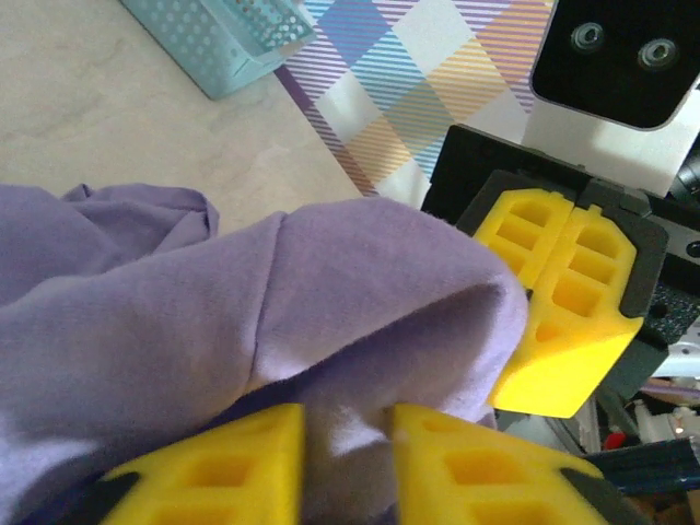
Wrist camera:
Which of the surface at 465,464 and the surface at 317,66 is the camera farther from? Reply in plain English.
Given the surface at 465,464 and the surface at 317,66, the farther one from the lens is the surface at 317,66.
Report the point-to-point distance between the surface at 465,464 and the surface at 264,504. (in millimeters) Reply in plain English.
A straight line from the surface at 465,464 to the surface at 264,504 would be 34 millimeters long.
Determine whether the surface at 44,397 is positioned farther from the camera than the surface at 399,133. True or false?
False.
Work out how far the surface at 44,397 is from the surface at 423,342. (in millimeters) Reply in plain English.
The segment joining the surface at 44,397 and the surface at 423,342 has a length of 66 millimeters.
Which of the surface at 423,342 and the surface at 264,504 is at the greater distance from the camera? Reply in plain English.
Comparing the surface at 264,504 and the surface at 423,342, the more distant object is the surface at 423,342.
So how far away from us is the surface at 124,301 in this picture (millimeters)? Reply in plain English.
From where the picture was taken, the surface at 124,301 is about 72 millimeters away.
